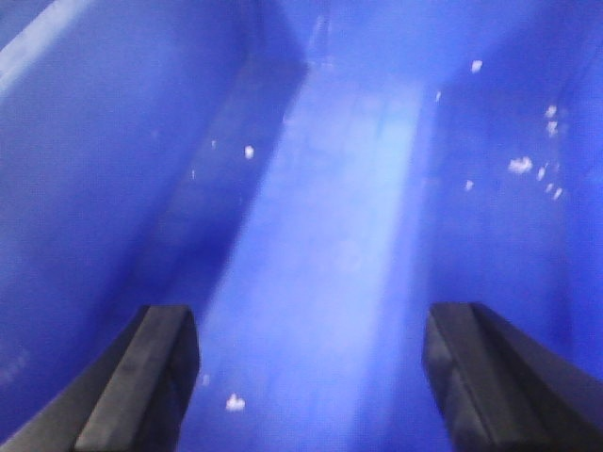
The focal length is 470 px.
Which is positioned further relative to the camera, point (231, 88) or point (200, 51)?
point (231, 88)

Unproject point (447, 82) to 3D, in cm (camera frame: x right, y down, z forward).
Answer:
(14.3, -12.7, 46.4)

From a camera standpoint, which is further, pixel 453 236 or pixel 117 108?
pixel 453 236

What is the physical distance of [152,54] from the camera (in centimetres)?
32.5

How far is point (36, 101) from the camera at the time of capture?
0.23 m

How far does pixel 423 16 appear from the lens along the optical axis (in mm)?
421

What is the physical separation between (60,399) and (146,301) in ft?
0.85

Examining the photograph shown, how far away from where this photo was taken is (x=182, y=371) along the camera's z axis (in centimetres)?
10.4

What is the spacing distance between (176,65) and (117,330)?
0.20m

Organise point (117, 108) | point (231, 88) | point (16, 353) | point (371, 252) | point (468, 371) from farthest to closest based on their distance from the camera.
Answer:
1. point (231, 88)
2. point (371, 252)
3. point (117, 108)
4. point (16, 353)
5. point (468, 371)

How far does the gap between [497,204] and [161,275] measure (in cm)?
26.8

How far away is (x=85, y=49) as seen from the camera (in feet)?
0.86

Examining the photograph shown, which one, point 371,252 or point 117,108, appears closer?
point 117,108

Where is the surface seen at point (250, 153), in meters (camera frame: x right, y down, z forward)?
(-0.046, -0.051, 0.417)

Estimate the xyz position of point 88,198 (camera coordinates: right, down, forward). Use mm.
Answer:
(-129, -8, 284)

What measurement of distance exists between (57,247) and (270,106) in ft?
0.81

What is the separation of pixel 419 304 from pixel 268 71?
28.7 centimetres

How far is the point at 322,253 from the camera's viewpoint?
1.165 ft

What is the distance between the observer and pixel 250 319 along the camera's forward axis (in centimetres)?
32.4

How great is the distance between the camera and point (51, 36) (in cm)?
24.0

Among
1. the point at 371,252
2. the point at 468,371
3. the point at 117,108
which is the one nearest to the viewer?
the point at 468,371

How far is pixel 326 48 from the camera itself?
471 mm

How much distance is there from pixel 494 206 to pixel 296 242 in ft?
0.53
